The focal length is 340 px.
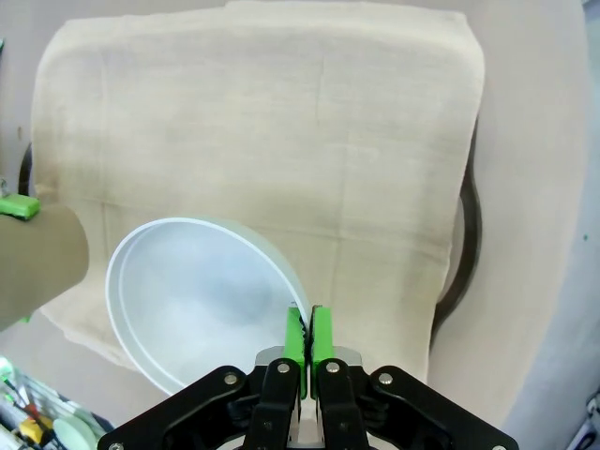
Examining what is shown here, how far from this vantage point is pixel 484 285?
0.248 meters

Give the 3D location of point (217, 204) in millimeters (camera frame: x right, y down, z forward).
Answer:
(-66, -21, 262)

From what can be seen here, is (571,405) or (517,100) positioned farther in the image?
(571,405)

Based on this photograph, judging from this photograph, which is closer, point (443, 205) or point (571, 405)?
point (443, 205)

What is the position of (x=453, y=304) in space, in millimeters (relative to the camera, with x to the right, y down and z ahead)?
(109, 52, 224)

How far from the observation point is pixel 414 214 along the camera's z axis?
240 millimetres

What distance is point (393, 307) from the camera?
0.256 m

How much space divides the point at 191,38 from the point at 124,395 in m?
0.380

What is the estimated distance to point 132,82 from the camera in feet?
0.838

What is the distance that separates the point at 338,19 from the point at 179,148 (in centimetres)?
16.1

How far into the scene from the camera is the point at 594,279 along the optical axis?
0.753ft

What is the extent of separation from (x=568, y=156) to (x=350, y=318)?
0.231 m

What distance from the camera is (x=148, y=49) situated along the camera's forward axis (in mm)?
237

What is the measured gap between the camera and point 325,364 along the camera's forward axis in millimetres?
108

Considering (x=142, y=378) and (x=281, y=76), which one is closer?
(x=281, y=76)

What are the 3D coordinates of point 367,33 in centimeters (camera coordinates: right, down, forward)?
(4.7, -14.3, 21.3)

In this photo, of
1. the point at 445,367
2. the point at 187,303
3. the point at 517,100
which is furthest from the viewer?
the point at 445,367

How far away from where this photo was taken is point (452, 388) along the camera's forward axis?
0.882 feet

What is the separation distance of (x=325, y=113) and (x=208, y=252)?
0.446ft

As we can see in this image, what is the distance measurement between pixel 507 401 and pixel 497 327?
9.3cm

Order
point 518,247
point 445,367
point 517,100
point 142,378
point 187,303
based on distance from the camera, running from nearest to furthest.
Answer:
point 187,303, point 517,100, point 518,247, point 445,367, point 142,378

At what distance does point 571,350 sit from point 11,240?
1.483 ft

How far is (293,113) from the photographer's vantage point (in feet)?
0.794
